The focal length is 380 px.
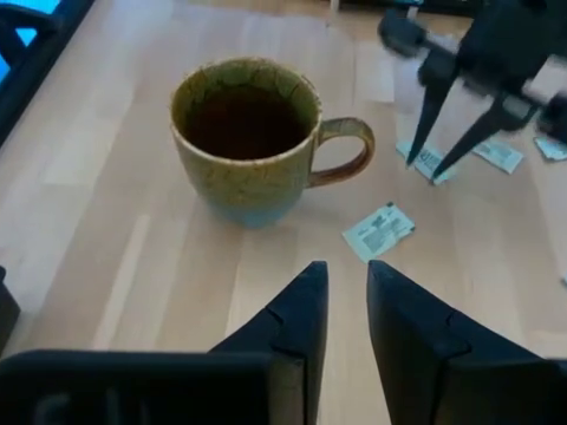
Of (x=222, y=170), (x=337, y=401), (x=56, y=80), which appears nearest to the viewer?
(x=222, y=170)

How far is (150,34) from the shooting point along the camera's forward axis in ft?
1.55

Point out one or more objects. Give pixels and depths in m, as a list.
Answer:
- brown-gold mug (245, 141): 0.332 m

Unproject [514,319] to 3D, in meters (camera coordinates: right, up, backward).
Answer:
(0.189, -0.087, -0.299)

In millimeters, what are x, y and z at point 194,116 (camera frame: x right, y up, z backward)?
(-64, 70, -283)

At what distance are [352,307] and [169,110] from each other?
198mm

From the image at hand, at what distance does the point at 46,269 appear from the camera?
31.2 cm

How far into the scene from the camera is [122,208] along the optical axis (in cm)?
34.5

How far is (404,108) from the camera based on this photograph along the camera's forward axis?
42.3 centimetres

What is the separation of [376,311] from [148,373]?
2.48 inches

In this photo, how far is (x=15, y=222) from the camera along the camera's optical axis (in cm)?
33.4

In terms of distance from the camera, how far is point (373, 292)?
9.1cm

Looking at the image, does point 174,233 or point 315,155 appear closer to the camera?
point 174,233

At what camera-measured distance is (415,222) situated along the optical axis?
0.34 metres

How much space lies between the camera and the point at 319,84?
1.436 feet

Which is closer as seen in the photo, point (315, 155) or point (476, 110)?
point (315, 155)

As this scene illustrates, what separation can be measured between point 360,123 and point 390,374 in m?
0.22

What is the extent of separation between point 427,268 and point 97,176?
308 millimetres
